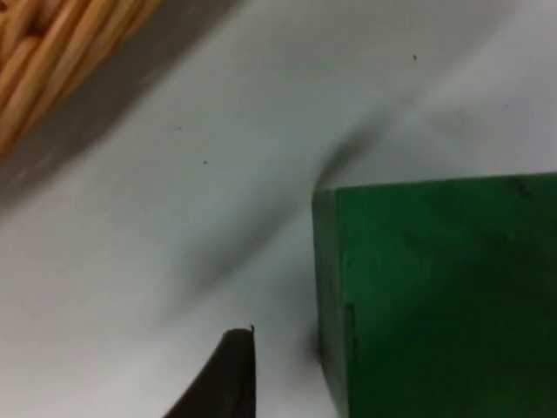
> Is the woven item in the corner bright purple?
No, the woven item is tan-brown.
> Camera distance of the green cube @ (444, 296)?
98 mm
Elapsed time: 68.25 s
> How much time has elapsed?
68.25 s
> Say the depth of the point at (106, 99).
143 mm
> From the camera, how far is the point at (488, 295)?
98 mm
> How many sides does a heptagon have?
Seven sides
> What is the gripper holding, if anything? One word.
Nothing
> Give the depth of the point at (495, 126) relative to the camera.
150 mm
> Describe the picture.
A green block sits on a pale surface, with part of a brown woven basket in the upper left corner and a dark gripper tip at the bottom.
